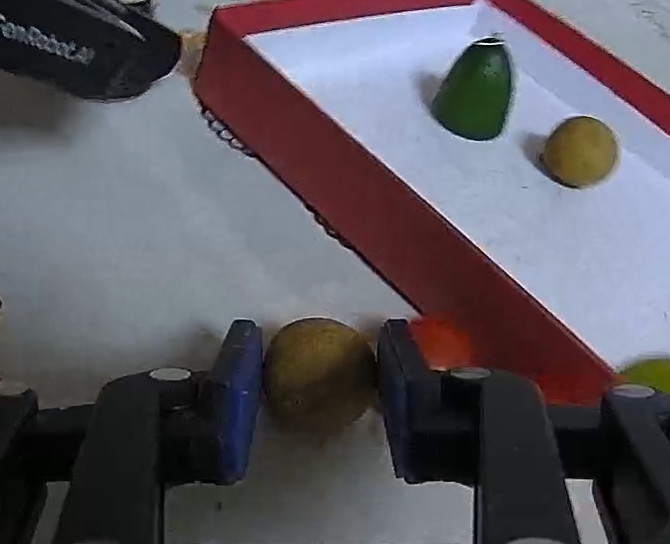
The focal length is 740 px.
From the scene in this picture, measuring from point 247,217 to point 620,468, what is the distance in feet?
0.517

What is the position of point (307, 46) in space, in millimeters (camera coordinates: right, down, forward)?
(-11, -88, 283)

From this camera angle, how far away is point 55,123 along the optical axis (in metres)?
0.222

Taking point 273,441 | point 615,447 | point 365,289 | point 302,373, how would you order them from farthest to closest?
point 365,289
point 273,441
point 302,373
point 615,447

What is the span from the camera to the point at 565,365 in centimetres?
18.1

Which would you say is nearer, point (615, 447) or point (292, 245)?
point (615, 447)

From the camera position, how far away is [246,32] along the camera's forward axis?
0.253 metres

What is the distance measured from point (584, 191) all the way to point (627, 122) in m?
0.065

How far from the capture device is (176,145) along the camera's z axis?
0.772ft

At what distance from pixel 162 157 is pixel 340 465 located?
0.371ft

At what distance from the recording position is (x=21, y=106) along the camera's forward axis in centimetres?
22.2

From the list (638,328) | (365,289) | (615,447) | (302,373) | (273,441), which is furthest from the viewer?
(638,328)

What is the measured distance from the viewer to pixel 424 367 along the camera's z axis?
0.115 metres

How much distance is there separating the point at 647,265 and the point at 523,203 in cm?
5.6

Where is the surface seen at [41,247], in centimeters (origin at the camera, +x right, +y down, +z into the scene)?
(-7.8, -0.5, 18.8)

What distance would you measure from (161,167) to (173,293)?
0.170ft

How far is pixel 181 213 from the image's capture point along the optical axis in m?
0.215

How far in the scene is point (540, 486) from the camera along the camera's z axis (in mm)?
73

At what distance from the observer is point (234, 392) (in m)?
0.106

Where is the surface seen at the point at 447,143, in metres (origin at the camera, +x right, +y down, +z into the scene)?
(0.044, -0.050, 0.287)

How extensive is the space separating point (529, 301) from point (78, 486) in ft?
0.442

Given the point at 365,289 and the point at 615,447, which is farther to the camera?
the point at 365,289

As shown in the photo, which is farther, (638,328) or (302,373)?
(638,328)
